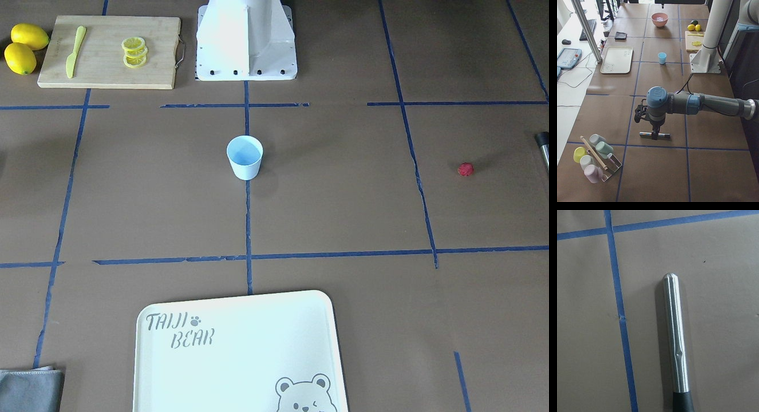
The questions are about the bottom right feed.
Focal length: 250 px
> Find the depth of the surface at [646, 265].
384 millimetres, roughly.
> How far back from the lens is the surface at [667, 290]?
Somewhere near 376 millimetres.
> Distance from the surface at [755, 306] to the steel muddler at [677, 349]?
Somewhere around 138 millimetres.
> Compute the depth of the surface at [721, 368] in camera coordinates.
Roughly 396 millimetres.
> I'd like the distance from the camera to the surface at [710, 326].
About 395 millimetres.
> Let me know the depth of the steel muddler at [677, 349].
Roughly 373 millimetres.
